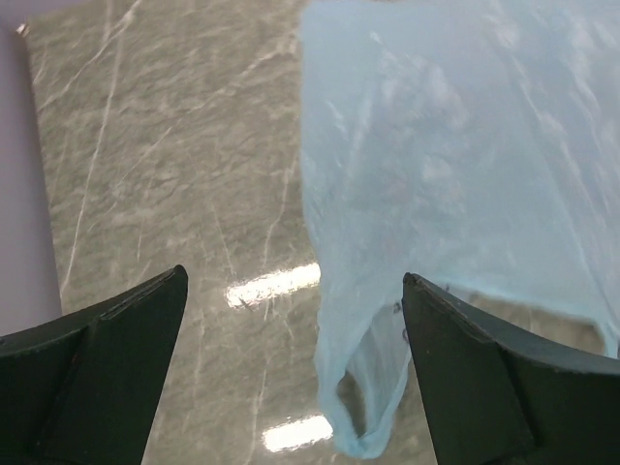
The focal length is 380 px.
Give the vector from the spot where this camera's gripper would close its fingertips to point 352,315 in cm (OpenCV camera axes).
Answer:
(4.9, 6.2, 22.8)

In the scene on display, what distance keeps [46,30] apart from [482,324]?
24.03 inches

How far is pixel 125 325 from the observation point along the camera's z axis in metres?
0.101

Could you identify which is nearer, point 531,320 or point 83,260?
point 531,320

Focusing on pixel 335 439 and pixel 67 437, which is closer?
pixel 67 437

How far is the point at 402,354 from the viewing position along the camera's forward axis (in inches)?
14.63

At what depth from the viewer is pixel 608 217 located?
36.5cm

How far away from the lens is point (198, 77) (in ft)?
1.477

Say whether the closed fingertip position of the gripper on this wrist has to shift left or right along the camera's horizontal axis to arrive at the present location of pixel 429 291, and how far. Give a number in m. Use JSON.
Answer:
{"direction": "right", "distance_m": 0.044}

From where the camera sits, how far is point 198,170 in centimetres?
42.6

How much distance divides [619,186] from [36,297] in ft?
1.974

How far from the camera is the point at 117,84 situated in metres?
0.456

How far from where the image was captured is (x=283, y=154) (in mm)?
423

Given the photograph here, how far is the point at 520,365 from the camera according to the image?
0.221ft

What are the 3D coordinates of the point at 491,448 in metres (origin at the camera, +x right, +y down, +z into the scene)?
(0.038, 0.044, 0.078)

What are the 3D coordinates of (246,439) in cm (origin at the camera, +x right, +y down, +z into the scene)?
(-6.0, 19.9, 36.7)

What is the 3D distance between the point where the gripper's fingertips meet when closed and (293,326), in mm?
247

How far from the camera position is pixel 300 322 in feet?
1.263

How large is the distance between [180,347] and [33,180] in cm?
26.6

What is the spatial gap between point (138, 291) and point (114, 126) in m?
0.399

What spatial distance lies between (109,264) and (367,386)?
0.301 meters

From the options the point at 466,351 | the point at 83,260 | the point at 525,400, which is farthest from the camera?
the point at 83,260

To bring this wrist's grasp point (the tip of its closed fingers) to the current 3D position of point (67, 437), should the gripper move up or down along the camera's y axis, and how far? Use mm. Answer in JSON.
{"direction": "down", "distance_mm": 25}

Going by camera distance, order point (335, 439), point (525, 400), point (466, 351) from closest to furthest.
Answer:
point (525, 400) → point (466, 351) → point (335, 439)

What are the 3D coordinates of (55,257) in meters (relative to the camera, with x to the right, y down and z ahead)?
(-0.282, 0.025, 0.418)

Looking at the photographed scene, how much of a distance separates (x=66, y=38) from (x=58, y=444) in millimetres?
556

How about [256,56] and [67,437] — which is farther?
[256,56]
